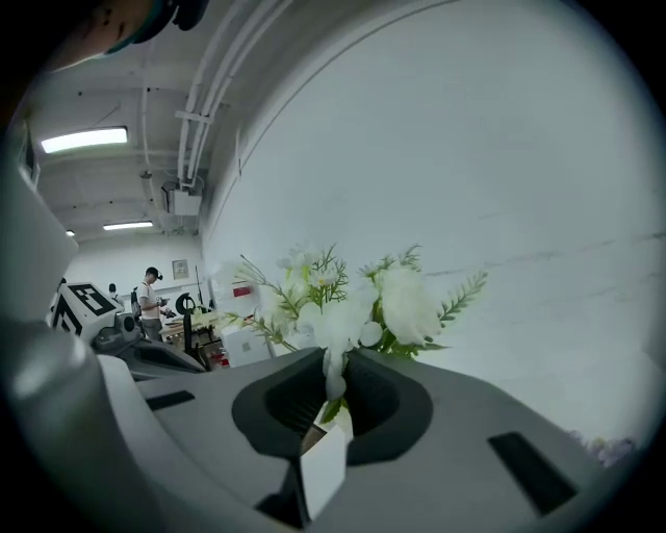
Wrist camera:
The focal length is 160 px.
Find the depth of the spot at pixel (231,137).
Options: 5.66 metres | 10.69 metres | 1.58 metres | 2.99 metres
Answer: 1.58 metres
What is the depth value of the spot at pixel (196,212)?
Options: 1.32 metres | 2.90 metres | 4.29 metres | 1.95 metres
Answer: 2.90 metres
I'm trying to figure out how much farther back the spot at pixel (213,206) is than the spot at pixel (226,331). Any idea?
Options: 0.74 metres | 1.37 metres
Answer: 1.37 metres
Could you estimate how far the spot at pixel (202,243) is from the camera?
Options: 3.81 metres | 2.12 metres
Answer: 3.81 metres
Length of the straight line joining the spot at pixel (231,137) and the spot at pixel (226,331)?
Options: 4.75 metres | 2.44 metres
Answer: 2.44 metres
